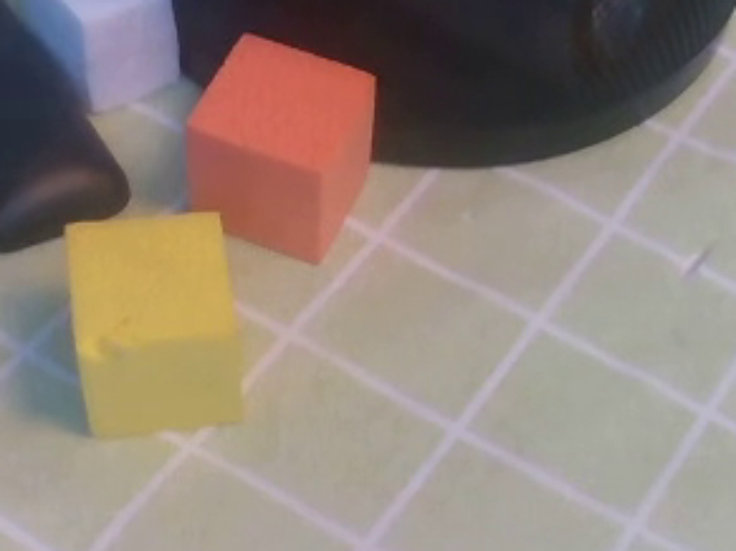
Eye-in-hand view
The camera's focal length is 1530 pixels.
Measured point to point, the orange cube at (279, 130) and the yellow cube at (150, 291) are 59 mm apart.
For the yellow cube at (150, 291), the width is 35 mm.
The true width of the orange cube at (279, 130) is 49 mm.
